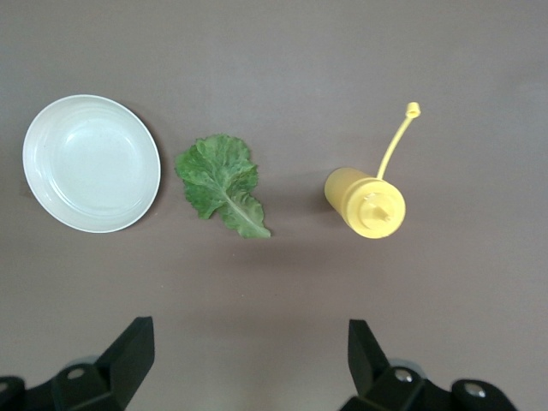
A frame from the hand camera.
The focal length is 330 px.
How far is the leaf from the fingertips, broken down into sideways, up-down and forward-back, in centimeters? Digits only. Positive means right and up and forward.
Answer:
-6.9, +6.7, +33.2
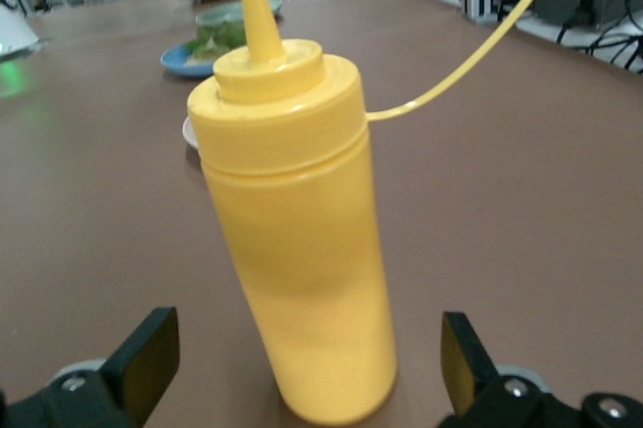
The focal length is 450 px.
How far is the bottle at [279, 122] from the fingertips, broken down into sideways, up-down and forward-back, in centimeters? Digits only. Count right and up and forward as positive.
Answer:
-0.8, +7.4, -2.5
